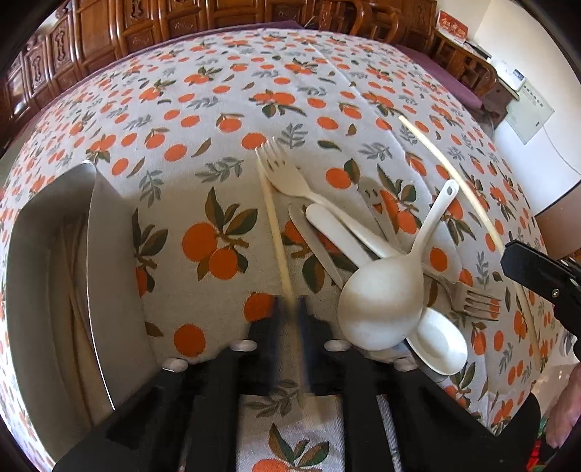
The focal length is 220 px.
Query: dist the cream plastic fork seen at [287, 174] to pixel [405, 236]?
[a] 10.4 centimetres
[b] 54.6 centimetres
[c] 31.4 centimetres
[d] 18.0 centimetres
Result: [a]
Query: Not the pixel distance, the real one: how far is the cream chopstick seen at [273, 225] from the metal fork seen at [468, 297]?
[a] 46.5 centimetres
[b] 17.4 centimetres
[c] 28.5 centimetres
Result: [b]
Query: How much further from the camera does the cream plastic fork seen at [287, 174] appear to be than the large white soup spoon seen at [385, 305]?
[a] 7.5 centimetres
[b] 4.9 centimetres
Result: [b]
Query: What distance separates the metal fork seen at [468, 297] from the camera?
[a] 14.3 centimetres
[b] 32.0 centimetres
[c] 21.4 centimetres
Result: [a]
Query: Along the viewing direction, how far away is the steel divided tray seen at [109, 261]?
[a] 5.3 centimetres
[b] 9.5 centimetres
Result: [b]
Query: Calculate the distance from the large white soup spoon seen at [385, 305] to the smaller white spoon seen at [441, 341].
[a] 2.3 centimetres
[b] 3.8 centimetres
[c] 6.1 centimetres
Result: [c]
